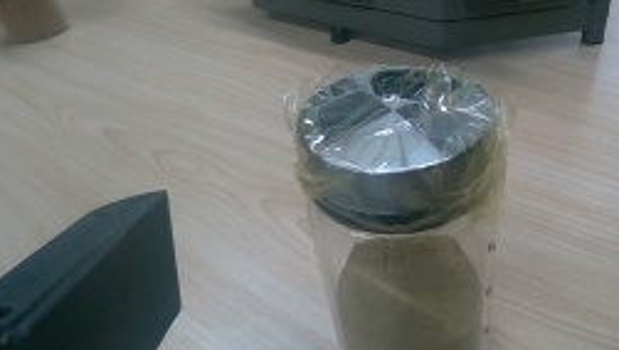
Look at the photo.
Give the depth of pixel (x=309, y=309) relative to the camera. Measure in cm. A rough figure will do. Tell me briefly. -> 23 cm or so.
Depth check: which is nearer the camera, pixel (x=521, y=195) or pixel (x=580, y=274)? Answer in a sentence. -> Pixel (x=580, y=274) is closer.
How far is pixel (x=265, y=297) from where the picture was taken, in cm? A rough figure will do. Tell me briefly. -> Approximately 24 cm.
